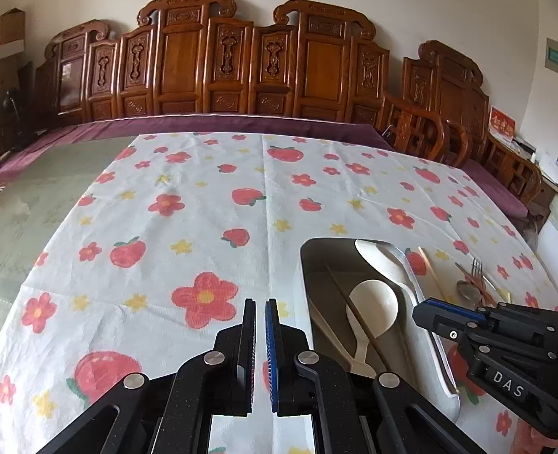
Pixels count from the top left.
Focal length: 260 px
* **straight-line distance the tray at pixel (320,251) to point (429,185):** 17.5 in
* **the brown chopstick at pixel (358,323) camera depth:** 9.0 in
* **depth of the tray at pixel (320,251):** 10.6 in
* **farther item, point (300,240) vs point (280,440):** point (300,240)
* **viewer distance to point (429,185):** 21.5 in
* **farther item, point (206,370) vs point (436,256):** point (436,256)
